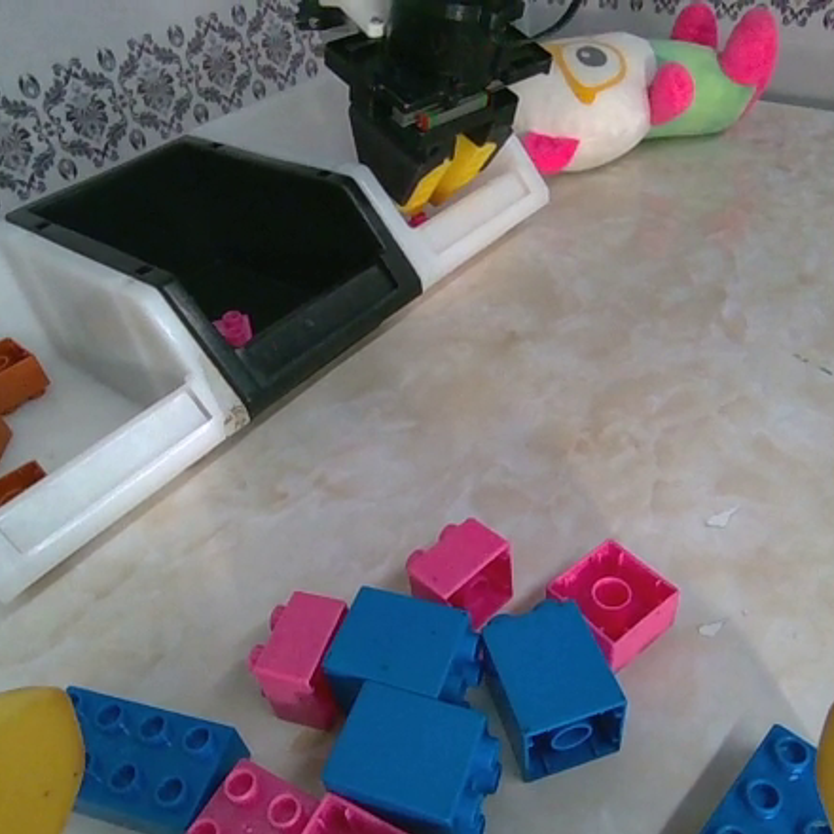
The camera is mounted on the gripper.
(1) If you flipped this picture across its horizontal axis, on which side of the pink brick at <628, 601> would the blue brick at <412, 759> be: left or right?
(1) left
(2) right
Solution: 1
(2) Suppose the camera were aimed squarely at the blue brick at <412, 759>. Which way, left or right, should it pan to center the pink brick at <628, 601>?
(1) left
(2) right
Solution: 2
